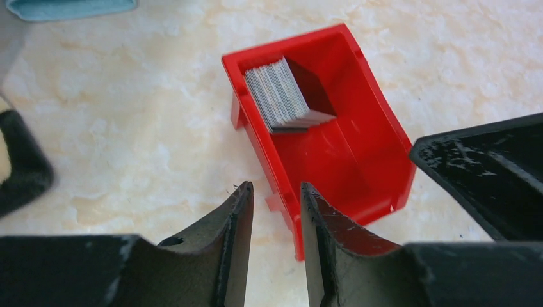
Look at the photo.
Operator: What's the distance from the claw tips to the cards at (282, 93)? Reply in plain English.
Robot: roughly 111 mm
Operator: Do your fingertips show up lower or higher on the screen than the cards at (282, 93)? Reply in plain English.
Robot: The fingertips are lower in the photo.
